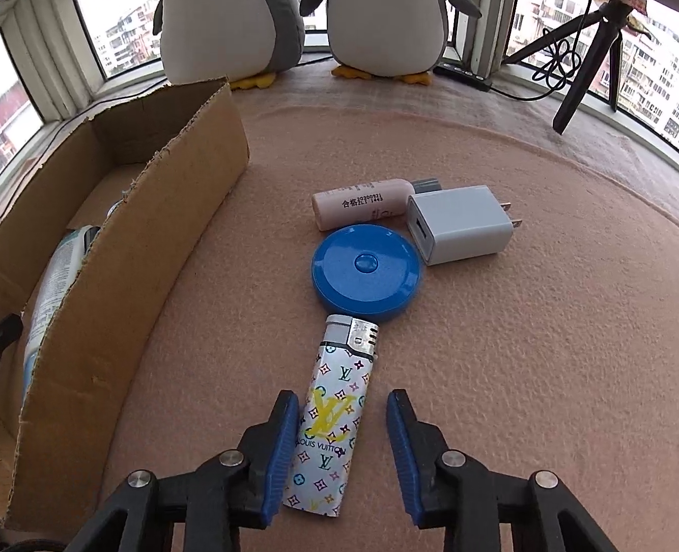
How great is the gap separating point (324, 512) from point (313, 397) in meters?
0.044

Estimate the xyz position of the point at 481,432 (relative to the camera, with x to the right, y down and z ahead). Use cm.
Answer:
(6.0, 6.4, 11.1)

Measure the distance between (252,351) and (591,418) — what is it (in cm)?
17.1

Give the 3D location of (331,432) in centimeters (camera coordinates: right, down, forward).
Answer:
(-0.3, 5.4, 10.0)

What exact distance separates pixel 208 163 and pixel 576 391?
0.224 meters

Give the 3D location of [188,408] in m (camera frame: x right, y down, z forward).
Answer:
(-0.069, 0.058, 0.122)

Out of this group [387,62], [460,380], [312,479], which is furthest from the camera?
[387,62]

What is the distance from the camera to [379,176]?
0.194 m

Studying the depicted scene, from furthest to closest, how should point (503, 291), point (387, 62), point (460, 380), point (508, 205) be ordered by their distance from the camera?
point (387, 62)
point (508, 205)
point (503, 291)
point (460, 380)

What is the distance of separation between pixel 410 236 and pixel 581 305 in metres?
0.108

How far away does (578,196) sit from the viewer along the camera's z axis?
18.8 centimetres

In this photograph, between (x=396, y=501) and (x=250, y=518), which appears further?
(x=396, y=501)

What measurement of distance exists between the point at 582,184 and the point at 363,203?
0.648 ft

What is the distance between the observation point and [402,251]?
0.144 m

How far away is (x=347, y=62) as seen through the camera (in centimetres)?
28.2

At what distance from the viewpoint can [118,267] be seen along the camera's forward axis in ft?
0.345

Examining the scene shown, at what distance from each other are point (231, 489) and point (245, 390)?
0.214 feet

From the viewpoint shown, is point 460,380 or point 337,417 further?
point 460,380

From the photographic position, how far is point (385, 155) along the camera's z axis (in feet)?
0.677

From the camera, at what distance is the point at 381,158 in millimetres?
205

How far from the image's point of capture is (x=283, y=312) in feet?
0.477

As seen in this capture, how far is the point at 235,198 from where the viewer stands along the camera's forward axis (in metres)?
0.190

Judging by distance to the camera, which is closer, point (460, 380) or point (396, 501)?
point (396, 501)
